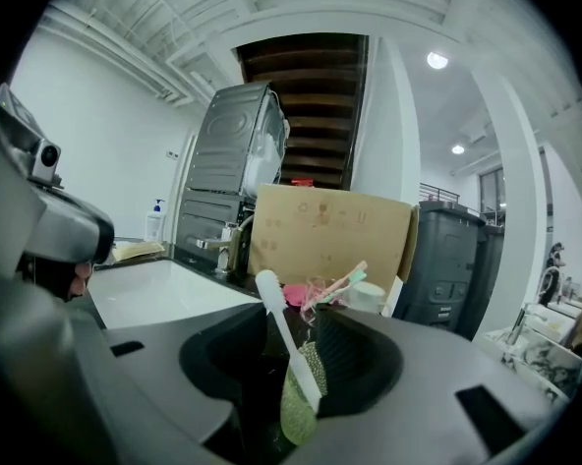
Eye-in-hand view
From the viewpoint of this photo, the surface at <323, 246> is 0.452 m away.
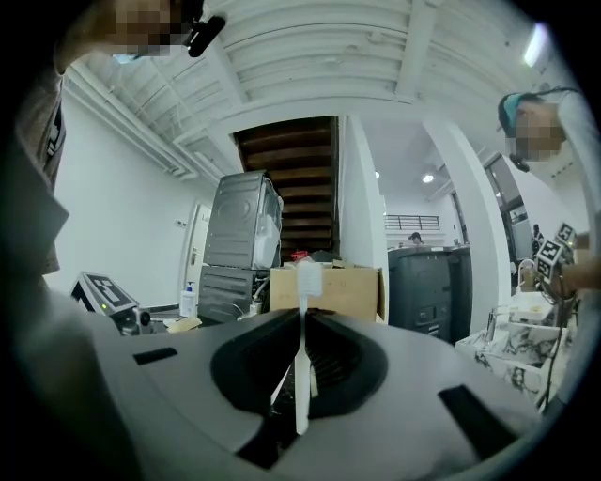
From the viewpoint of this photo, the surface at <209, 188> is 2.576 m away.
